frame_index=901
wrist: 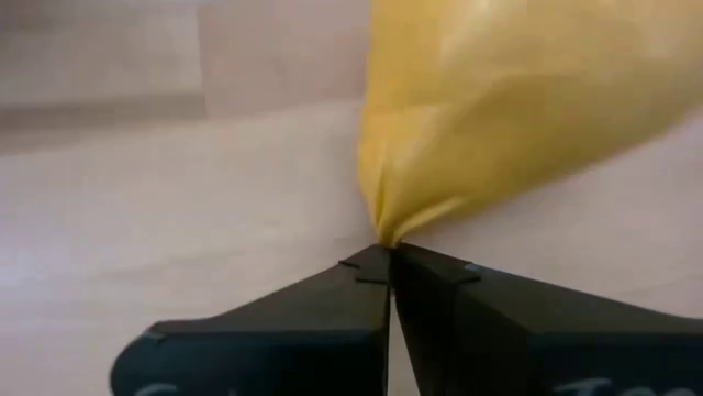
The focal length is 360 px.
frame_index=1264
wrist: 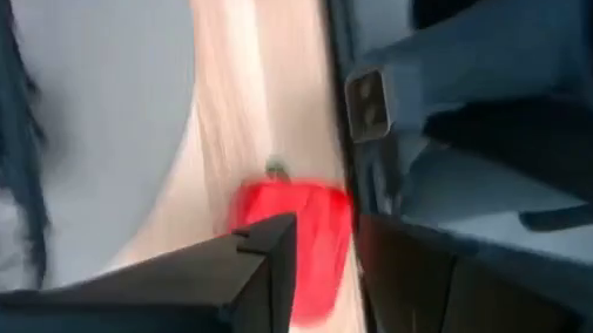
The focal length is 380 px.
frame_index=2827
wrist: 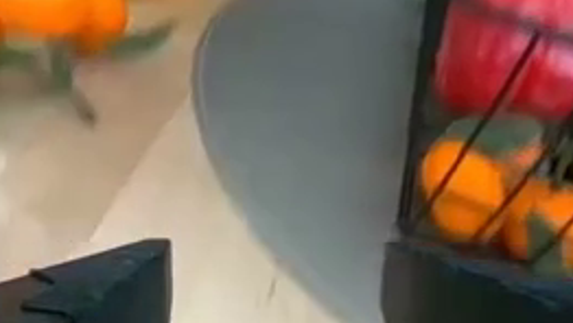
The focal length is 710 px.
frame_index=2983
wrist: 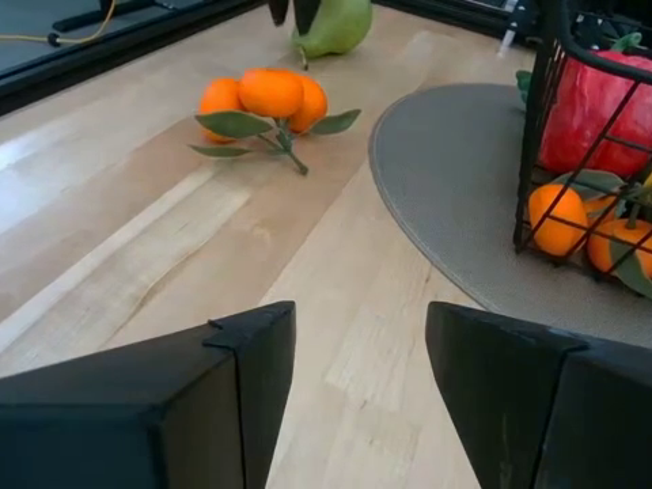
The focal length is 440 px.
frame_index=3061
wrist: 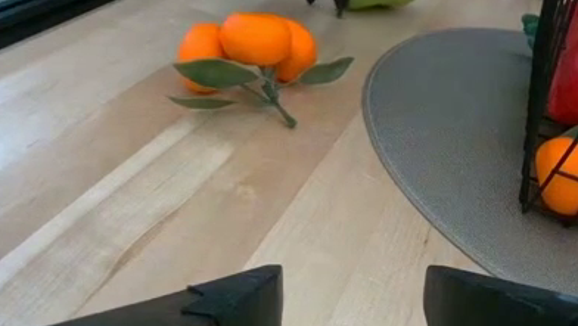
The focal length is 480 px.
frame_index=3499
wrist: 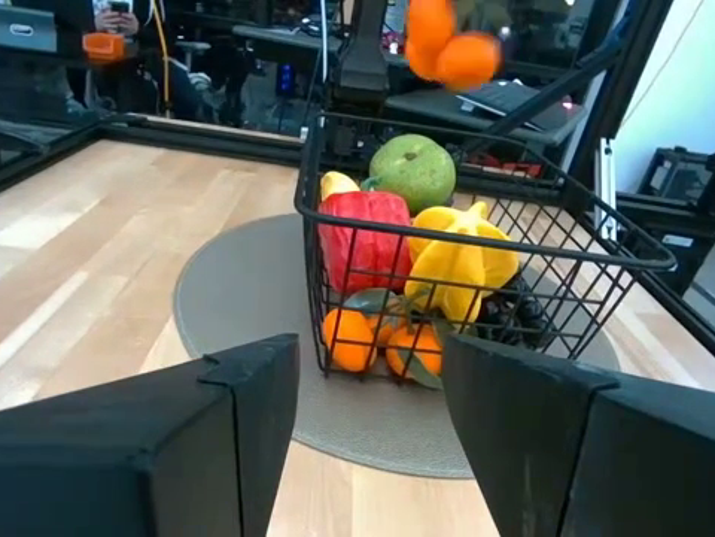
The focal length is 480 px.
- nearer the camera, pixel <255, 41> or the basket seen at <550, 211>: basket seen at <550, 211>
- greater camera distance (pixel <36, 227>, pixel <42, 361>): pixel <36, 227>
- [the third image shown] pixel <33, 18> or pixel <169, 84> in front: pixel <33, 18>
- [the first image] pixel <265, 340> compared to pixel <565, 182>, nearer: pixel <265, 340>
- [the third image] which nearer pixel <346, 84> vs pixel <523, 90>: pixel <523, 90>
